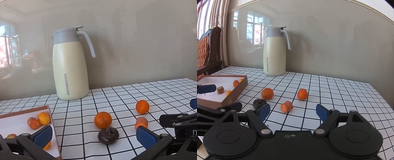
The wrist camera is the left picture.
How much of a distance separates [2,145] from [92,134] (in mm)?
238

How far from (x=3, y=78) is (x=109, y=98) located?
1.811ft

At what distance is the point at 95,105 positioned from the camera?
431 millimetres

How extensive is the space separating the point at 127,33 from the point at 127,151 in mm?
534

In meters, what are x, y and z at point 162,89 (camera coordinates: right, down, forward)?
(0.276, 0.037, 0.518)

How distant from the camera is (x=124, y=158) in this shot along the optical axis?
0.199 m

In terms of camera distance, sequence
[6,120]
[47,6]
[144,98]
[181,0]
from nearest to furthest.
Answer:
[6,120]
[144,98]
[47,6]
[181,0]

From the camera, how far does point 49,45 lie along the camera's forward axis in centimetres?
56.8

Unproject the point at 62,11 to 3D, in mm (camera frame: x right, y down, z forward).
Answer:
(-162, -325, 543)

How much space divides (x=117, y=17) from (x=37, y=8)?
38.8cm

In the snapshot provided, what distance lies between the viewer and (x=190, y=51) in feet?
2.193

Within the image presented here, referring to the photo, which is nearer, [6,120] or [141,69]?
[6,120]

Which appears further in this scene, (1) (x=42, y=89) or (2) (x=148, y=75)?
(2) (x=148, y=75)

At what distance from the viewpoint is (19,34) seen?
1.757 feet

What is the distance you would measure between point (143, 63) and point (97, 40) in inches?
9.92

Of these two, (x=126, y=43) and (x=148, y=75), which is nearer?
(x=126, y=43)

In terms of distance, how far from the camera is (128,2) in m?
0.569

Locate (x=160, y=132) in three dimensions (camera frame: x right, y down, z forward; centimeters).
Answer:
(13.8, 11.2, 25.0)

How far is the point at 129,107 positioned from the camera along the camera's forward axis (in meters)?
0.393

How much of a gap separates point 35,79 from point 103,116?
0.445 m

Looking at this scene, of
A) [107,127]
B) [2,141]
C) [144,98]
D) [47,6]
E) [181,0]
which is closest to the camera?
[2,141]

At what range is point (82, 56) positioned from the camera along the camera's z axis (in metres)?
0.494

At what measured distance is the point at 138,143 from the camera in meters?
0.234
